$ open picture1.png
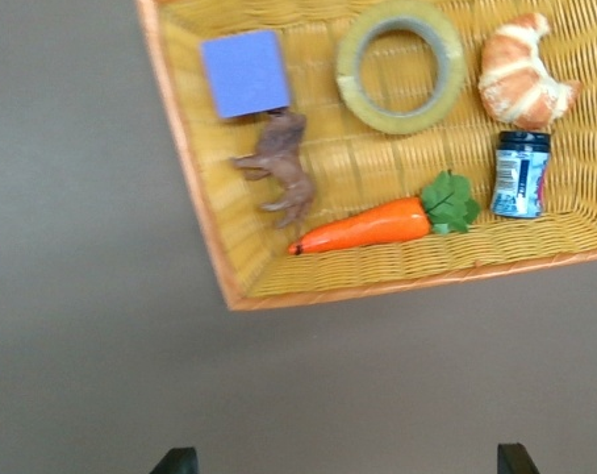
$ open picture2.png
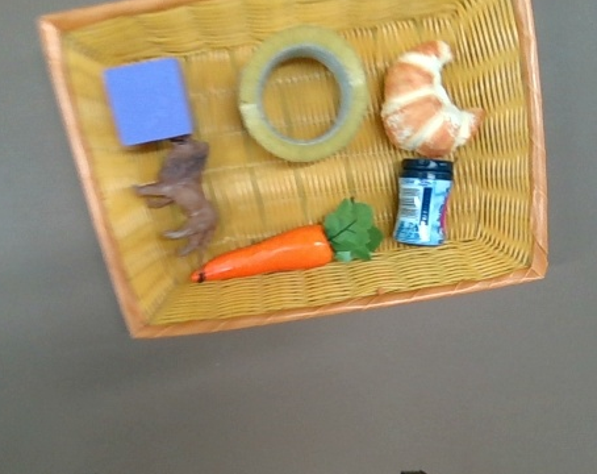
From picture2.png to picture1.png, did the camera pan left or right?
left
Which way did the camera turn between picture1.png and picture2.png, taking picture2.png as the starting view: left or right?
left
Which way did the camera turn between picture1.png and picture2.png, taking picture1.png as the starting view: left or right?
right
